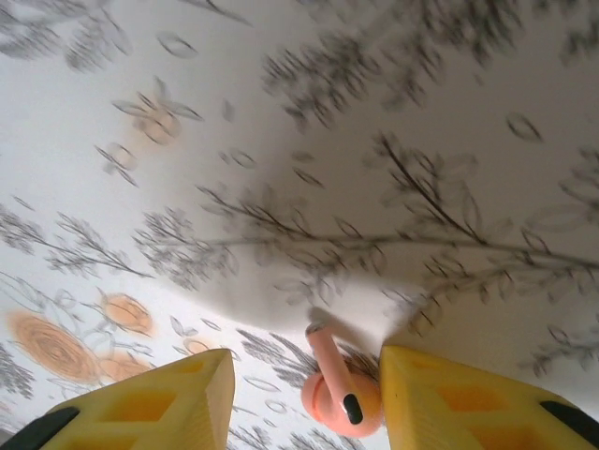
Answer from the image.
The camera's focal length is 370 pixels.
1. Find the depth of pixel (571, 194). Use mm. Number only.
60
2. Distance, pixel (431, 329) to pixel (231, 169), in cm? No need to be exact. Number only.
6
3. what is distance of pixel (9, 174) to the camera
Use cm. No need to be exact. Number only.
10
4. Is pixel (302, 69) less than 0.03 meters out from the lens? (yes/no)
no
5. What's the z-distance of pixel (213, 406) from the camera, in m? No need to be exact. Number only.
0.08
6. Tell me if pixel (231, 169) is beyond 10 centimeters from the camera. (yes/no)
no
